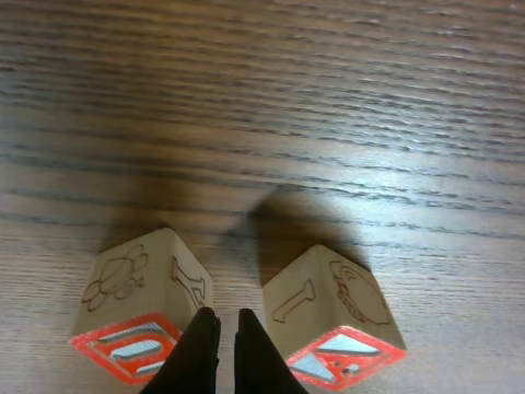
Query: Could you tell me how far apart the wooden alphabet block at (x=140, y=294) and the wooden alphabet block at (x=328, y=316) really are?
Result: About 2.0 inches.
